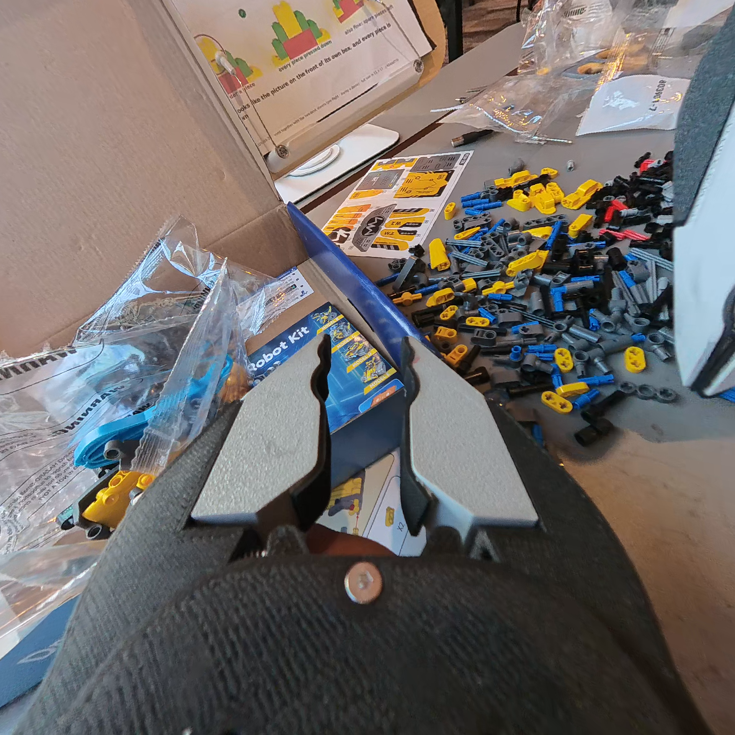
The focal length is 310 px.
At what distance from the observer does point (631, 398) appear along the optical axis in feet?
0.537

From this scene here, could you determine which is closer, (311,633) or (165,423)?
(311,633)

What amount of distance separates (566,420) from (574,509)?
0.121 meters

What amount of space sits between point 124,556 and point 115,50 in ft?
1.175

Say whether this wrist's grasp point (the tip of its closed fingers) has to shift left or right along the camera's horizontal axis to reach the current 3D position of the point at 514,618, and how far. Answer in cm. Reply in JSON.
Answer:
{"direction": "right", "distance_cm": 2.2}

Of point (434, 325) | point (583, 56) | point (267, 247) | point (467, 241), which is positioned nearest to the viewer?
point (434, 325)

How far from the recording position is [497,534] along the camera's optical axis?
0.060 meters

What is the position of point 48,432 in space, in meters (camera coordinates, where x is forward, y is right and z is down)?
(0.222, -0.230, 0.047)

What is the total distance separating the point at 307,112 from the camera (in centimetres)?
31.8

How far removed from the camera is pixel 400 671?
0.041m

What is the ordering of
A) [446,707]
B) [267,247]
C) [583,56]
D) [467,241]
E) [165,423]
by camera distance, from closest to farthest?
[446,707] < [165,423] < [467,241] < [267,247] < [583,56]

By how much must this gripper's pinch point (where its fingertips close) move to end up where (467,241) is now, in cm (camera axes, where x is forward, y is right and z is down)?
(10.5, 8.4, -9.0)

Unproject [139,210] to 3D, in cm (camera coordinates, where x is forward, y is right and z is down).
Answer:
(26.1, -19.3, -13.3)

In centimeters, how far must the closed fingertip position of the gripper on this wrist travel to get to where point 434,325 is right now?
8.6

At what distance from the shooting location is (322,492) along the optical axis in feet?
0.247

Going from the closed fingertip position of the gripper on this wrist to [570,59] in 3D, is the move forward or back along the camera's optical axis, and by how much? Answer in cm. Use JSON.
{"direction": "forward", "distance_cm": 20.3}

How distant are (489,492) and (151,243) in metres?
0.320

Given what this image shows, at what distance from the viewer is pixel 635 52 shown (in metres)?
0.297

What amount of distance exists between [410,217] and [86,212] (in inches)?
11.13

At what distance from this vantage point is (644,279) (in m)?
0.198

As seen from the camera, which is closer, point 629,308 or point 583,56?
point 629,308

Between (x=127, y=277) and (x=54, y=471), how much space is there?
5.79 inches

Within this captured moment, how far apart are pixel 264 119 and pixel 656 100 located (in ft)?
1.178

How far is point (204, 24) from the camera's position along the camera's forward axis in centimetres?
27.7

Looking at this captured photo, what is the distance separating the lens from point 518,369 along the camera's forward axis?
0.190 m

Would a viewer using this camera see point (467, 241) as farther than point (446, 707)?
Yes

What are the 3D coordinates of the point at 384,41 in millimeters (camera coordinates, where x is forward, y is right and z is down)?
(336, 19, -355)
